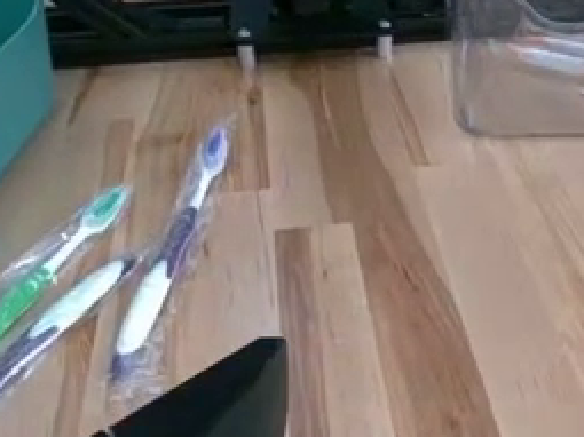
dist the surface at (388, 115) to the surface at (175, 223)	17.1 cm
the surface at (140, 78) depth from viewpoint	57.7 cm
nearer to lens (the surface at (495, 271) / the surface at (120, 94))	the surface at (495, 271)
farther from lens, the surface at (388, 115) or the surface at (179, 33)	the surface at (179, 33)
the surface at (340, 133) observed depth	49.8 cm
